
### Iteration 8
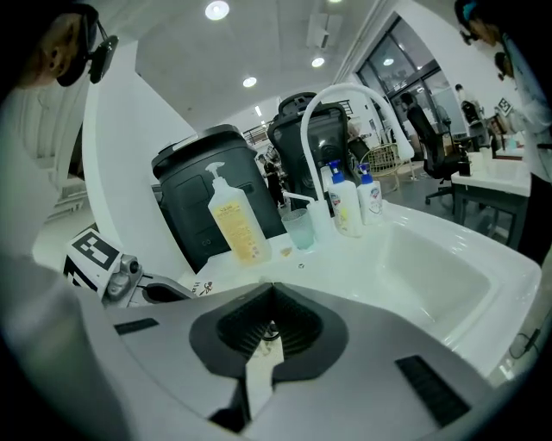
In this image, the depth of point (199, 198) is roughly 55.2 cm.

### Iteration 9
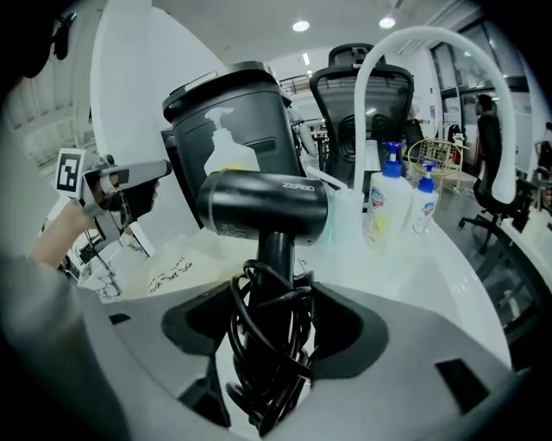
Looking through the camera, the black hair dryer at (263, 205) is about 10.2 cm away.
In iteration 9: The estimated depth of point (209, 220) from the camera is 10.6 cm.
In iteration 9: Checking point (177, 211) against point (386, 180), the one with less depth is point (386, 180).
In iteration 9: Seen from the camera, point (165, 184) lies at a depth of 44.2 cm.
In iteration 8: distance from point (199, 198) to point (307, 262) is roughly 53.4 cm
